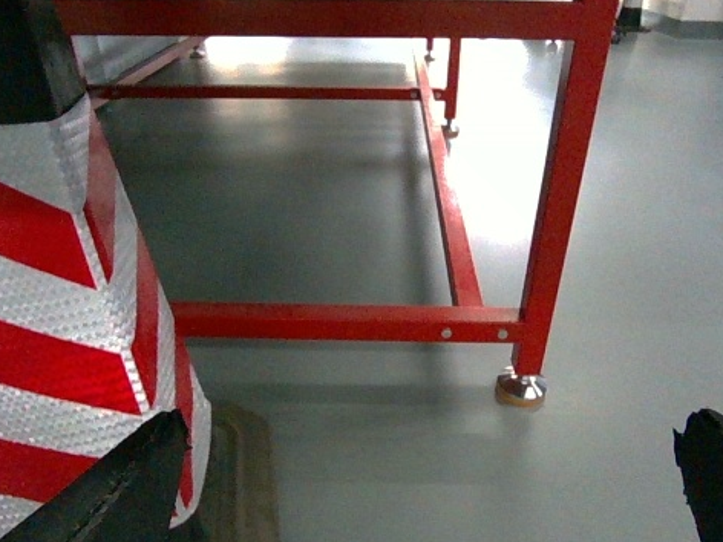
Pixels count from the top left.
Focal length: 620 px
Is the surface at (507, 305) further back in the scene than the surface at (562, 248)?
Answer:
Yes.
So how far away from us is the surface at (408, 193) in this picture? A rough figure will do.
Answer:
164 cm.
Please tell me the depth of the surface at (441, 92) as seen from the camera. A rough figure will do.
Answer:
204 cm.
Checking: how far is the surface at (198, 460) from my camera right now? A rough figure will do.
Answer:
67 cm.
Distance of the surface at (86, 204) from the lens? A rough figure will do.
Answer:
50 cm.
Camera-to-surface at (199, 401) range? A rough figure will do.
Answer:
71 cm.
